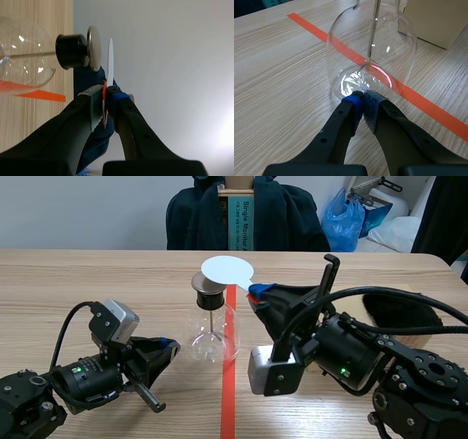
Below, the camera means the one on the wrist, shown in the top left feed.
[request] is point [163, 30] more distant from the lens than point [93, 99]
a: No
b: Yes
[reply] b: Yes
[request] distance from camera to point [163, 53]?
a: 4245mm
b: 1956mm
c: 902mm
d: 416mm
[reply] c: 902mm
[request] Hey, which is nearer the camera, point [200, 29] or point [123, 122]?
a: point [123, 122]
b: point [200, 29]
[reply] a: point [123, 122]
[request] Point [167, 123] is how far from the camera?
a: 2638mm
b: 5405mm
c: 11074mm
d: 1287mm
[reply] d: 1287mm
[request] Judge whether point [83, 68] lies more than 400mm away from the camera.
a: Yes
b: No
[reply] a: Yes
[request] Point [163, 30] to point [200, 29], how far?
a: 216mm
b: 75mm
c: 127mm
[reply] a: 216mm
